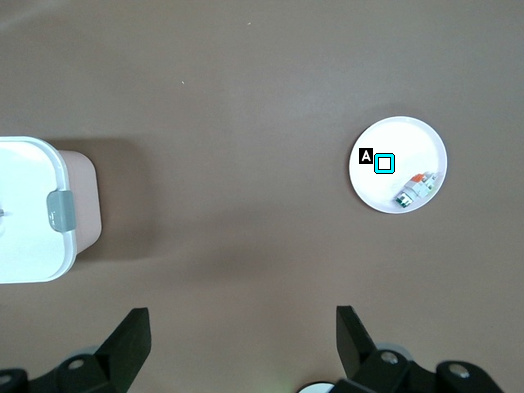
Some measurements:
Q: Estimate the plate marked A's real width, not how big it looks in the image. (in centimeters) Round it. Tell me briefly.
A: About 19 cm.
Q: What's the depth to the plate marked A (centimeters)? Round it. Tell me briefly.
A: Depth: 61 cm.
